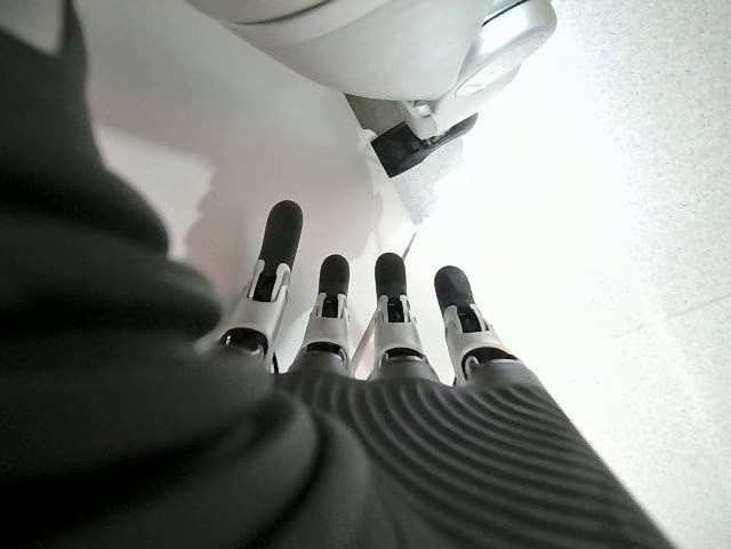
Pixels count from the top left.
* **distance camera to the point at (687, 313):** 496 mm
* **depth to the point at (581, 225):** 521 mm
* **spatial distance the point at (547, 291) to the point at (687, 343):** 206 mm
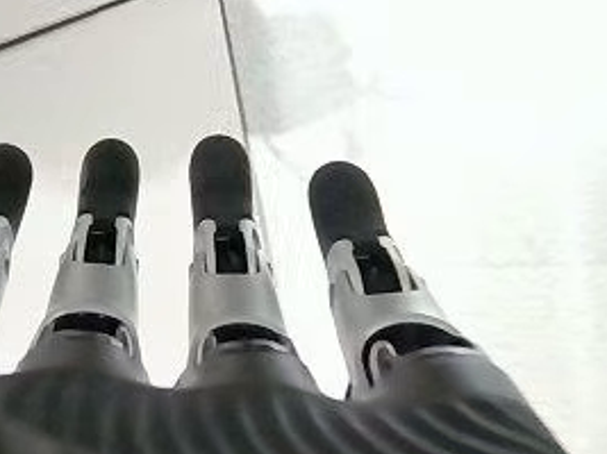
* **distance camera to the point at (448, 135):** 644 mm
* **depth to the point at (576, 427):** 719 mm
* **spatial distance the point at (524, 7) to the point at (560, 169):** 138 mm
